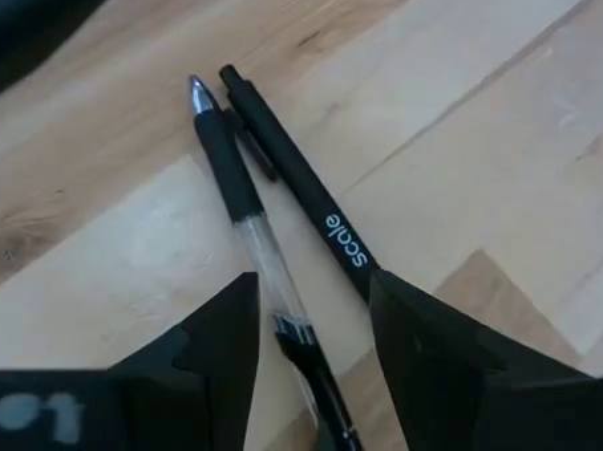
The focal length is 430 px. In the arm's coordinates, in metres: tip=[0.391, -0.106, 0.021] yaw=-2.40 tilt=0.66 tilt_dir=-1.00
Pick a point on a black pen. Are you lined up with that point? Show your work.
Black pen: pixel (294, 326)
Where the gripper would land if it went straight down: (302, 302)
Gap right in the image ≈ -0.004 m
Gap up in the image ≈ -0.007 m
Image right, in the arm's axes = (cos(yaw), sin(yaw)) = (cos(-2.40), sin(-2.40)) = (-0.737, -0.675)
Image up, in the arm's axes = (-sin(yaw), cos(yaw)) = (0.675, -0.737)
Move = gap right × image right + gap up × image up = -0.004 × (-0.737, -0.675) + (-0.007) × (0.675, -0.737) = (-0.002, 0.008) m
Goal = tip + move = (0.391, -0.106) + (-0.002, 0.008) = (0.389, -0.098) m
Length of the move = √((-0.002)² + 0.008²) = 0.008 m
Lined up (within 0.02 m)? 0.008 < 0.02, so yes
